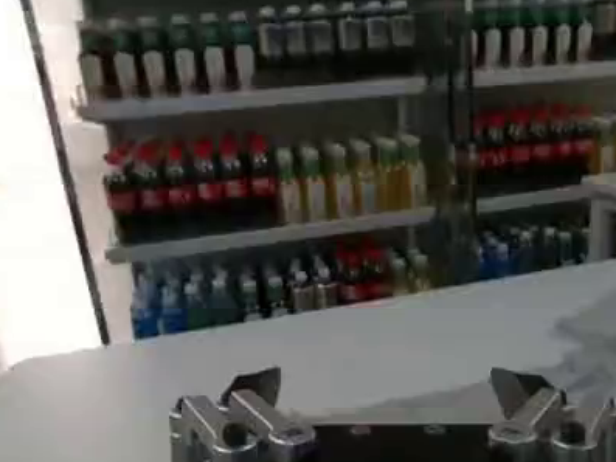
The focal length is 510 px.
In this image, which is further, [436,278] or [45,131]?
[45,131]

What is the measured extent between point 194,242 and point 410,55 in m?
0.779

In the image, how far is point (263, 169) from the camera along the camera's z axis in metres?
1.391

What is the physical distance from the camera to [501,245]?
1516 millimetres

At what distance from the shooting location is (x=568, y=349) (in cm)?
49.9

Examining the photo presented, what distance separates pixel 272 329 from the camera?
0.626 meters

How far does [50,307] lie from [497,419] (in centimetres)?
198.2

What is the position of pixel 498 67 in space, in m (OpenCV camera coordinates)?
(0.554, -0.474, 1.456)

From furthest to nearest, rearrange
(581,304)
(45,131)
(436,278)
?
(45,131), (436,278), (581,304)

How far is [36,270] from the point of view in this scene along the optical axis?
199.4 cm

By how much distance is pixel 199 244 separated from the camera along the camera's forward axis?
1.364 metres

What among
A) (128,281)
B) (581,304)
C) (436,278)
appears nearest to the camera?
(581,304)

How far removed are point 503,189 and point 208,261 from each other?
91.4 cm

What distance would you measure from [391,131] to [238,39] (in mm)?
641

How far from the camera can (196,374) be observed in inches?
21.32

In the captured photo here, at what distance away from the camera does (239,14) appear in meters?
1.352

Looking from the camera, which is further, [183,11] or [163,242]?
[183,11]

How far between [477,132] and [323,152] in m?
0.446

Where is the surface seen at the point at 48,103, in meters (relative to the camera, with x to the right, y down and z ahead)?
(-0.559, -0.276, 1.179)

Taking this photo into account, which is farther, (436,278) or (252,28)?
(436,278)

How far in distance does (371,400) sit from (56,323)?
1896 millimetres

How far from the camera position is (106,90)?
4.364ft

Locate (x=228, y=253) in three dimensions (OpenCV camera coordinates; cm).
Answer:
(-24.0, 7.1, 161.0)
